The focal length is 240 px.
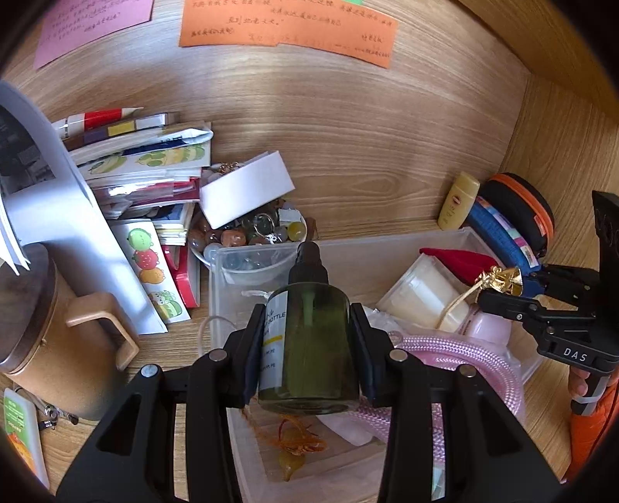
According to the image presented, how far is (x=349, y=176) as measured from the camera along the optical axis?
274mm

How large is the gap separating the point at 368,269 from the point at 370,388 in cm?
13.7

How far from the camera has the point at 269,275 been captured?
183mm

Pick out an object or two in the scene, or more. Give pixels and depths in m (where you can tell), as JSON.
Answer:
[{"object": "clear plastic bin", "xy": [387, 248]}, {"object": "dark green spray bottle", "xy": [310, 341], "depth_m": 0.084}]

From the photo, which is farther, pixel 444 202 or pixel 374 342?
pixel 444 202

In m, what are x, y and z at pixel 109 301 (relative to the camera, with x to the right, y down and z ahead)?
(-0.111, 0.028, 0.095)

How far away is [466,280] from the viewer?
6.23 inches

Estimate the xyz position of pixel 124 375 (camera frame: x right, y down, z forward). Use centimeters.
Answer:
(-14.8, 10.0, 12.7)

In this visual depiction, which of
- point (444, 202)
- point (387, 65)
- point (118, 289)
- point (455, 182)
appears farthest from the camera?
point (444, 202)

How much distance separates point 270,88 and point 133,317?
23.3 centimetres

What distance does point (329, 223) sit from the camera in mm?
310

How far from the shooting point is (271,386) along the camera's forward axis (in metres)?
0.074

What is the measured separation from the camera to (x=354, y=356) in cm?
8.8

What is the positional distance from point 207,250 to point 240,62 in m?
0.167

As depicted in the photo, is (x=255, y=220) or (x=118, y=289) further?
(x=255, y=220)

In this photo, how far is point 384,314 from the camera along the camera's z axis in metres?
0.177

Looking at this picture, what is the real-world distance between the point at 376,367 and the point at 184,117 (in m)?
0.235

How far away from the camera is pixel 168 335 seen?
6.77 inches
